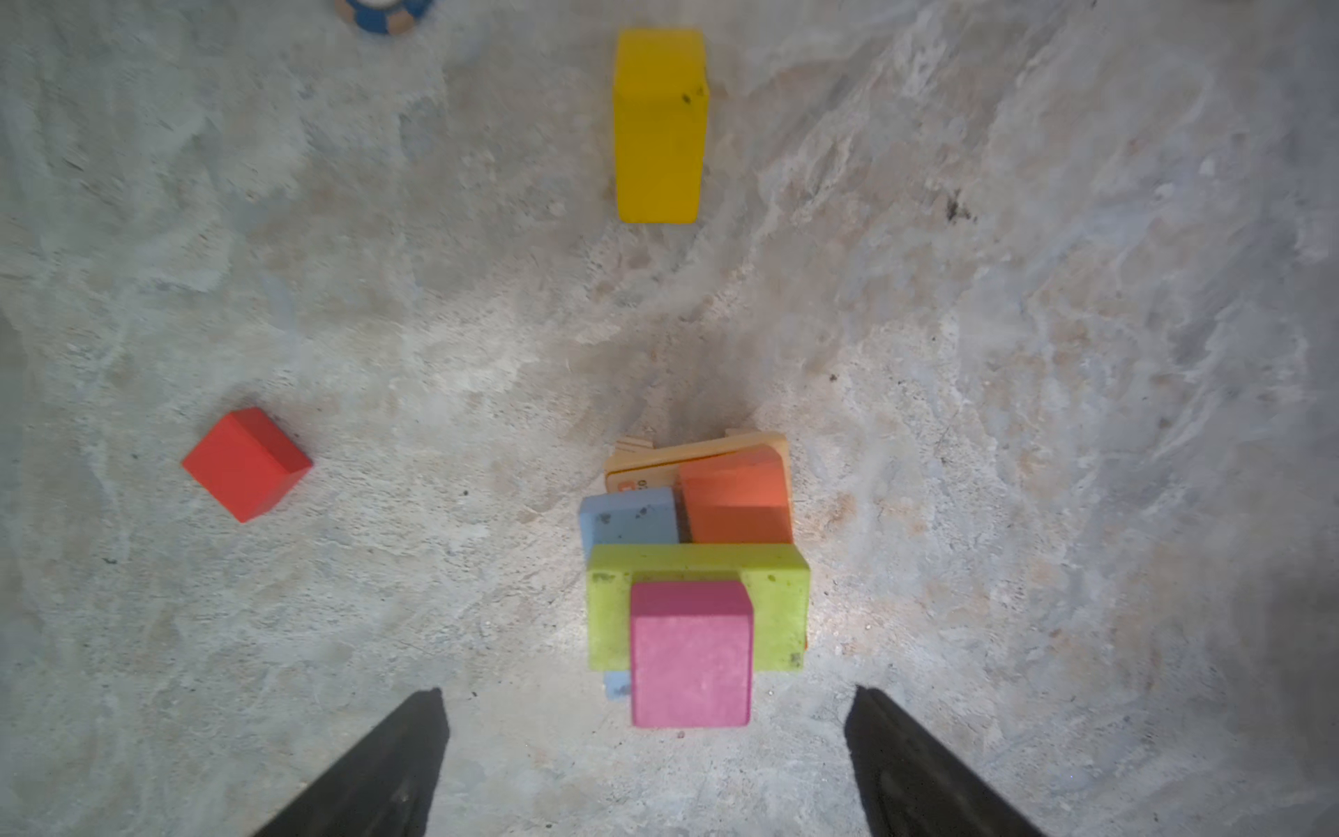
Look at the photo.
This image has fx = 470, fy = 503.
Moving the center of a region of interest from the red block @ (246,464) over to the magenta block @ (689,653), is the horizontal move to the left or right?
Right

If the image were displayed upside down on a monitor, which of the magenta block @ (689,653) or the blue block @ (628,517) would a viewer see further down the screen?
The blue block

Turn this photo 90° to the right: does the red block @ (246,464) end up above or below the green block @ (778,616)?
Above

